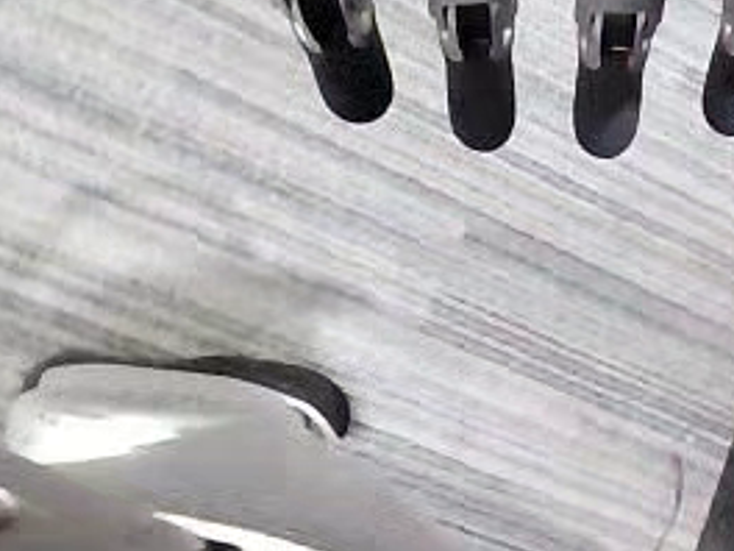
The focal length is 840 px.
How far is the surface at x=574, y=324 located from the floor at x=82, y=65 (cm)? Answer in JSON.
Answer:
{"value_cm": 34.4}
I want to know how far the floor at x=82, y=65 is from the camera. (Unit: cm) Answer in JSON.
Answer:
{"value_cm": 57.8}
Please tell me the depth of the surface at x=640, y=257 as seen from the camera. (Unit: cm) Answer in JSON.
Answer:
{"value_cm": 57.6}
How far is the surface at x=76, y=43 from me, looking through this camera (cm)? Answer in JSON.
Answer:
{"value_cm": 57.9}
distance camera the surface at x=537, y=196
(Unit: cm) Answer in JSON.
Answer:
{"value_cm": 57.8}
